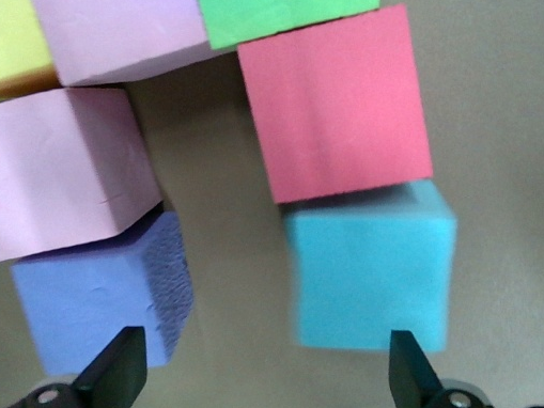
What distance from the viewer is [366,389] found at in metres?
0.25

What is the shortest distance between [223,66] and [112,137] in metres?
0.06

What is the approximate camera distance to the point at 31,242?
0.590 feet

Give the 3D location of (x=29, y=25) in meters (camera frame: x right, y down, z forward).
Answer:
(-0.089, -0.066, 0.155)

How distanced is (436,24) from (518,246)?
0.12 m

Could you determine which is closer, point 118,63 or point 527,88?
point 118,63

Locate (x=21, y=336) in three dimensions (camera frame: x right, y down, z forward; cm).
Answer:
(-16.7, 8.9, 28.7)

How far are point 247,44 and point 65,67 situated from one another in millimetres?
70

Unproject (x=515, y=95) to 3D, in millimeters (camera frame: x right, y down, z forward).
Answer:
(111, -49, 181)

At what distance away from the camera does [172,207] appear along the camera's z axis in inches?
9.20

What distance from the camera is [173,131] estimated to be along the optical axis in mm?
219

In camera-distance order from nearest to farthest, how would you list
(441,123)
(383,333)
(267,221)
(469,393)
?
(469,393) → (383,333) → (441,123) → (267,221)

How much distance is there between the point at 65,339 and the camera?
196mm

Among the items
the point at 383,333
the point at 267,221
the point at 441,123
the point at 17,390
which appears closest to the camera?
the point at 383,333

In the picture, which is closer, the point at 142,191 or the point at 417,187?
the point at 417,187

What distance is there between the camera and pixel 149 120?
0.722 feet

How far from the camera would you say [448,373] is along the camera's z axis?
0.23 metres

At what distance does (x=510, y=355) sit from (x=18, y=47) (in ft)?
0.90

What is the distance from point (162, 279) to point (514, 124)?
0.18 metres

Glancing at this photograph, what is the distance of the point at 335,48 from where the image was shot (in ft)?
0.45

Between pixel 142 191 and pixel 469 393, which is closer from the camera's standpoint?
pixel 469 393

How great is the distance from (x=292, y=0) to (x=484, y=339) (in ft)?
0.65

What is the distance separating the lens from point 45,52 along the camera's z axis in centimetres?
15.7
